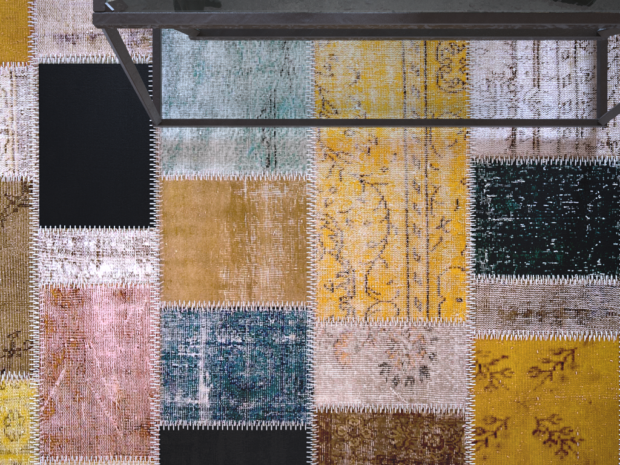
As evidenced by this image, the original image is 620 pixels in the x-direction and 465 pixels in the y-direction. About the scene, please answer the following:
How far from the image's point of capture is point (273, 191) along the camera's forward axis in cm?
102

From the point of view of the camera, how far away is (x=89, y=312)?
102cm

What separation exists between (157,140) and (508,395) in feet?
2.70

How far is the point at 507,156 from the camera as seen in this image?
3.34 ft

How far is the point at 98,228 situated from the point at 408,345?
63 centimetres

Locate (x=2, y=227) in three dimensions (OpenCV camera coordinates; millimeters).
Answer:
(-585, -16, 1020)

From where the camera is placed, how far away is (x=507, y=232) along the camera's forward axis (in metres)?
1.02

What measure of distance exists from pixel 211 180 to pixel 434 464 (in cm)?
69

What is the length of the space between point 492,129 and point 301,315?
51cm

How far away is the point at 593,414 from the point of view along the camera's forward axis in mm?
1022

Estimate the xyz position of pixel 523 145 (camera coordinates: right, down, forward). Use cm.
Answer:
(40, -17, 102)

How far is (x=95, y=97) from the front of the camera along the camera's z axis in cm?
102

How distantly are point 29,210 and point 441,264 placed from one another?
79cm

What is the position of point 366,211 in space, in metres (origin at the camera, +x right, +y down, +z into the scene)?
(0.11, -0.05, 1.02)

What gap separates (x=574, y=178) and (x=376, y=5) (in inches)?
23.8

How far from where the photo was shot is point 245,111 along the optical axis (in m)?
1.02

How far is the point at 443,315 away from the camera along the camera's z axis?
1.02 metres

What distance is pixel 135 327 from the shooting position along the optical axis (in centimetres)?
102
